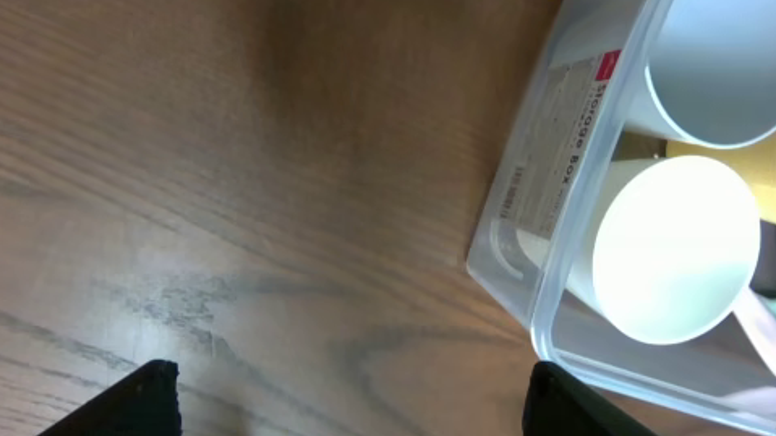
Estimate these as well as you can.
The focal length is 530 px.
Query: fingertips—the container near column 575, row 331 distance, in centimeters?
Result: 15.9 cm, roughly.
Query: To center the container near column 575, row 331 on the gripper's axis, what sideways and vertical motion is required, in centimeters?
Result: Move 9.8 cm right and 7.1 cm down.
